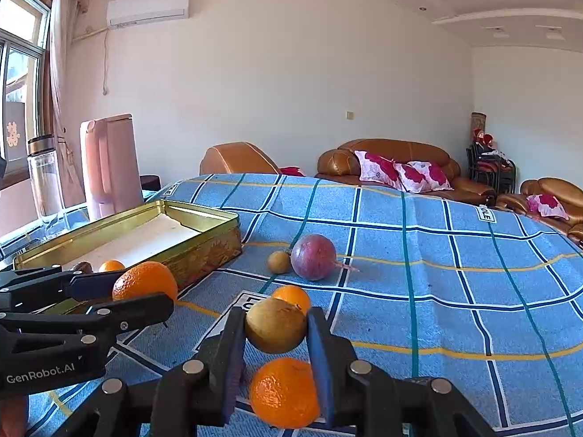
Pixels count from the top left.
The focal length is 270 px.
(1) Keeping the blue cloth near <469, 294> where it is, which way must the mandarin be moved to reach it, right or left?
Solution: Right
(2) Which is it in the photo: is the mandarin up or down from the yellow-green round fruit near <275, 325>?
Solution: Down
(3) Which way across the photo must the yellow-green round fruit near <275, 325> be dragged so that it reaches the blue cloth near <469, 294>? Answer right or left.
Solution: Right
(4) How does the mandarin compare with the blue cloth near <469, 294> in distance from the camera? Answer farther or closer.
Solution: Closer
